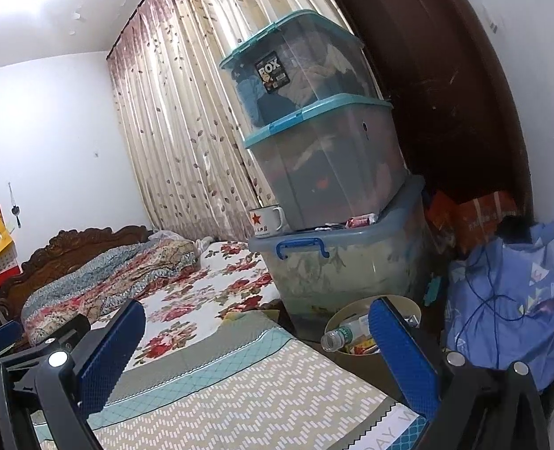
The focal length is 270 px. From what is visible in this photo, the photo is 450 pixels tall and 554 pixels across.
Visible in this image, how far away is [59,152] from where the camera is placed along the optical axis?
192.9 centimetres

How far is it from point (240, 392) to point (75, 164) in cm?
262.2

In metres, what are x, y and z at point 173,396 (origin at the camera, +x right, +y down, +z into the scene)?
(-0.202, 0.347, 0.444)

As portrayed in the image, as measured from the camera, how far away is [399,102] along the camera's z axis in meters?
1.211

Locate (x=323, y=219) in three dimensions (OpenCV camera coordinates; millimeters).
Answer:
(127, -14, 742)

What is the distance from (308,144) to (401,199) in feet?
1.012

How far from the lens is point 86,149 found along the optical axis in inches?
84.37

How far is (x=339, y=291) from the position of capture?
0.697 meters

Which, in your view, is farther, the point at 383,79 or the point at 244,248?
the point at 244,248

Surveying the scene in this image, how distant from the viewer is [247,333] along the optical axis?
64.7 cm

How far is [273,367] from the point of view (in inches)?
19.02

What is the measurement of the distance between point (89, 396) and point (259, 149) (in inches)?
29.60

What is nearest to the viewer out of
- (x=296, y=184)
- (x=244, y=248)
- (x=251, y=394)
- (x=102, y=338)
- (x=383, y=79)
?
(x=102, y=338)

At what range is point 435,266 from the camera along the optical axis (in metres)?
0.985

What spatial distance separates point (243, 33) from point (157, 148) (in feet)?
4.225

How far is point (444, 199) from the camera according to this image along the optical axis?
1.154 m

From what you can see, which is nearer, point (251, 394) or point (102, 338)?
point (102, 338)

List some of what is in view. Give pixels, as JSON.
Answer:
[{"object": "clear plastic bottle", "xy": [341, 333]}, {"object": "blue bag", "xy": [514, 289]}]
